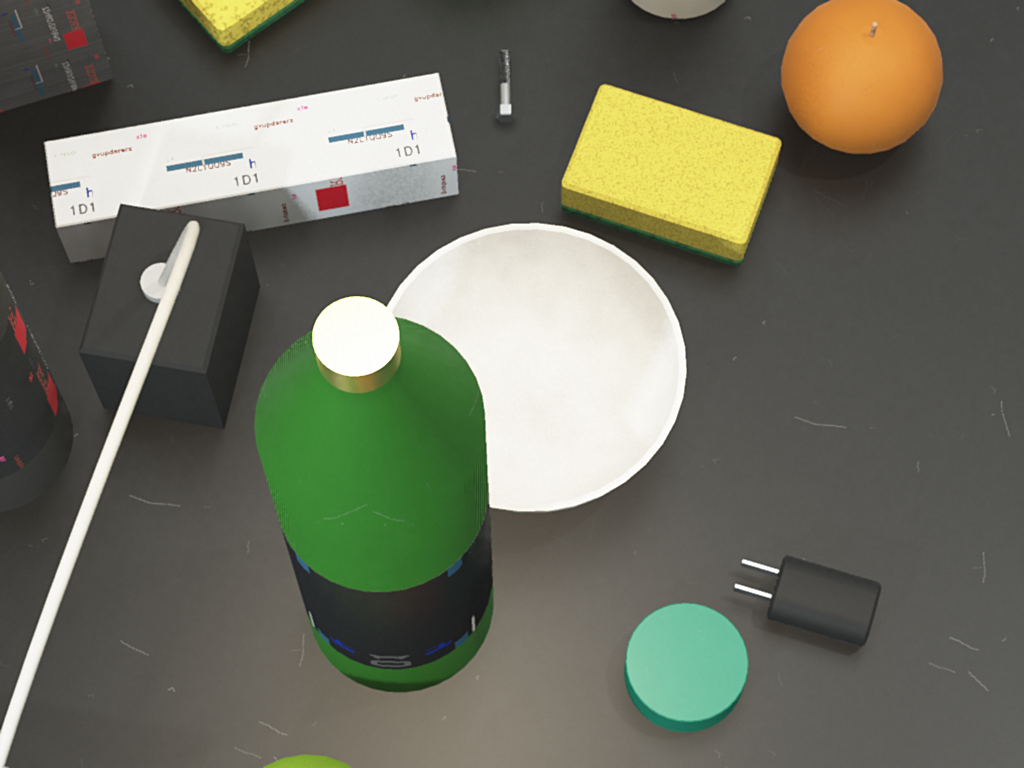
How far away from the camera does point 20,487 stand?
42.90 inches

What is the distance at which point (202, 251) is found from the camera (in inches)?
42.48

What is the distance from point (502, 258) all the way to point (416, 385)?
0.30m

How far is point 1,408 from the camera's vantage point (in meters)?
1.01

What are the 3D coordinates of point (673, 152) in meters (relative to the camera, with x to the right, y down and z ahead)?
(0.081, -0.116, 1.148)

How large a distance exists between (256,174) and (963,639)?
0.41 metres

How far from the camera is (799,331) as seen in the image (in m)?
1.14

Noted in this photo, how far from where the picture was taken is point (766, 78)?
1.20 meters

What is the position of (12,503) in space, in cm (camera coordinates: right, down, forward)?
(-23.9, 5.7, 110.2)

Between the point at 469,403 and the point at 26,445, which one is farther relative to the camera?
the point at 26,445

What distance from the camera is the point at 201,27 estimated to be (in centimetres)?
120.9

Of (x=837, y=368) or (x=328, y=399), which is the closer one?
(x=328, y=399)

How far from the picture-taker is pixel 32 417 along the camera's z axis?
1.05 meters

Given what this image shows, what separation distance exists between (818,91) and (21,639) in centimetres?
46.6

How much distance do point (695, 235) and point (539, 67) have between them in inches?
5.30

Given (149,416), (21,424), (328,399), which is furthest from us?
(149,416)

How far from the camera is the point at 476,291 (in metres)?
1.13
